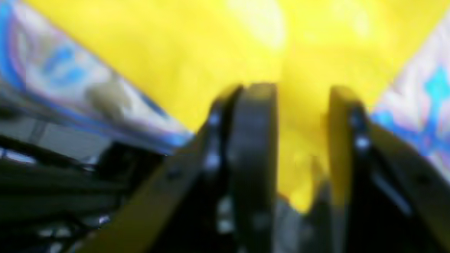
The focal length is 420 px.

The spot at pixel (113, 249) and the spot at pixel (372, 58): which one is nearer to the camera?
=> Looks like the spot at pixel (113, 249).
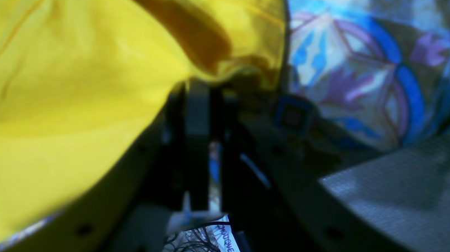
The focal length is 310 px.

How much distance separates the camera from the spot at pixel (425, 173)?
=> It's roughly 11.8 cm from the lens.
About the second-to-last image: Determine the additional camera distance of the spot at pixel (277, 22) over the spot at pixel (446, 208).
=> Approximately 9.4 cm.
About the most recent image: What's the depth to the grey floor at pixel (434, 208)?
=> It's about 12.0 cm away.
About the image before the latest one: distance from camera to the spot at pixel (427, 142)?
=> I'd estimate 16.2 cm.
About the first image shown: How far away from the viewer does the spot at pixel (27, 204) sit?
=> About 38.6 cm.
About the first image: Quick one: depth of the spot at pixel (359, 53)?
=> That's 16.5 cm.
